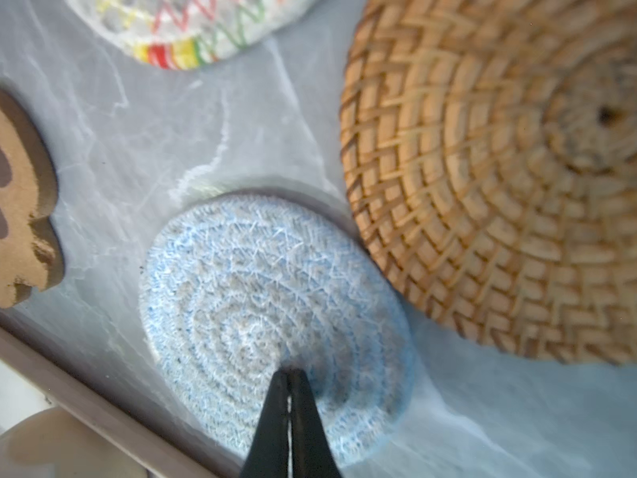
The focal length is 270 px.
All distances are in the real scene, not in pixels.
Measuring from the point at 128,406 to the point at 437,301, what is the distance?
163 mm

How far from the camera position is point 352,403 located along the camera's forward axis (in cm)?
9.2

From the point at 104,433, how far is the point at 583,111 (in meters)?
0.20

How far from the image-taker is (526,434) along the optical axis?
3.48 inches

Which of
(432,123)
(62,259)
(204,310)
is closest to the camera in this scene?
(432,123)

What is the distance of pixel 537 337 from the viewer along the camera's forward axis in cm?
7.5

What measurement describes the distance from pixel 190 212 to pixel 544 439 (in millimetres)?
125

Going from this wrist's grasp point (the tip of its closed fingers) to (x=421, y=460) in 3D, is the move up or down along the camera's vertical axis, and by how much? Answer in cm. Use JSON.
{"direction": "down", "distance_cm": 2.6}

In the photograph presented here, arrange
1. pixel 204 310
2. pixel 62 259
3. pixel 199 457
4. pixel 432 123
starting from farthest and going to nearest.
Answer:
pixel 199 457 > pixel 62 259 > pixel 204 310 > pixel 432 123

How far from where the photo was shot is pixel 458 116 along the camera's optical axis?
63mm

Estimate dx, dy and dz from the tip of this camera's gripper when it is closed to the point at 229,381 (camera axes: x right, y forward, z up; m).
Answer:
(-0.024, 0.007, -0.003)

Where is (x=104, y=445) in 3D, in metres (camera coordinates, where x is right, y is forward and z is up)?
(-0.107, 0.128, -0.097)

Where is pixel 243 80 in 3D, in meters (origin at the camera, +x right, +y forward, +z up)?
(-0.022, 0.074, 0.043)

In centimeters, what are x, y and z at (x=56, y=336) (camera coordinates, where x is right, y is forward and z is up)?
(-14.4, 13.6, -5.0)

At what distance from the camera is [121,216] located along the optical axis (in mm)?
99

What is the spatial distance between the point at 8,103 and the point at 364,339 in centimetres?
15.3

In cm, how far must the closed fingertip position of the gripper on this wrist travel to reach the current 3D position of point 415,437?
4.7

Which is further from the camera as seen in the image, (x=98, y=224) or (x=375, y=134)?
(x=98, y=224)

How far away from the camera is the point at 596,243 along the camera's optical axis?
0.216 feet

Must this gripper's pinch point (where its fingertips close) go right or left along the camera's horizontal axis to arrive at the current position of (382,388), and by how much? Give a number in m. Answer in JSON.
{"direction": "right", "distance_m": 0.030}

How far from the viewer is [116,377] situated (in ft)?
0.44

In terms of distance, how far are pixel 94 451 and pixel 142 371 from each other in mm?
42

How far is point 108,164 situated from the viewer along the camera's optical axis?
9.3 centimetres

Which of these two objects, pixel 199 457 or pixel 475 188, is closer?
pixel 475 188

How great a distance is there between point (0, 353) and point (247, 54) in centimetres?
19.1

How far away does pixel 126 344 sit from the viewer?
12.3cm
